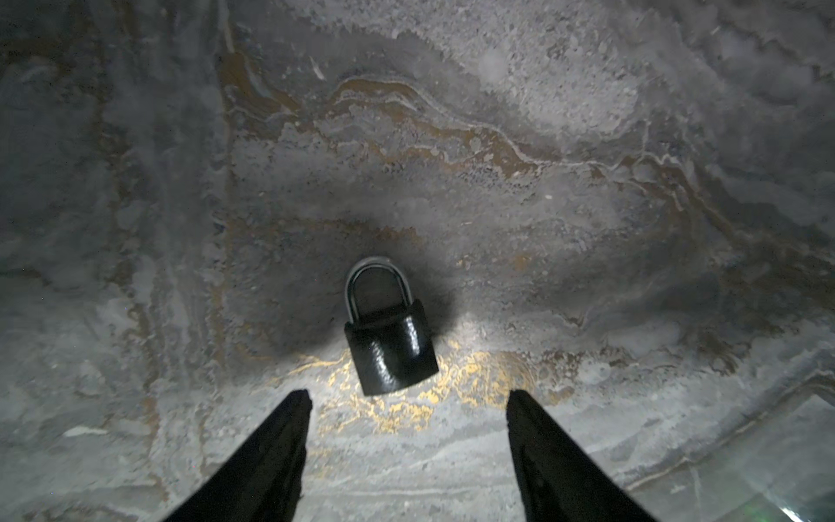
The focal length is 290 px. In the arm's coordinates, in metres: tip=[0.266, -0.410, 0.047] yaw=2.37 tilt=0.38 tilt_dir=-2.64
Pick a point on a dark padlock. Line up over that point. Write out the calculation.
Dark padlock: pixel (389, 339)
Spot straight below the gripper: (401, 375)
Offset right in the image ~ -0.005 m
Offset up in the image ~ 0.014 m
Image right, in the arm's axes = (cos(yaw), sin(yaw)) = (cos(2.37), sin(2.37)) = (-0.717, 0.697)
Image up, in the arm's axes = (-sin(yaw), cos(yaw)) = (-0.697, -0.717)
Move = offset right * image right + offset up * image up = -0.005 * (-0.717, 0.697) + 0.014 * (-0.697, -0.717) = (-0.006, -0.014) m
Target = tip + move = (0.266, -0.410) + (-0.006, -0.014) = (0.260, -0.424) m
Length of the move = sqrt((-0.006)**2 + (-0.014)**2) = 0.015 m
Lined up already (within 0.02 m)? 0.015 < 0.02, so yes
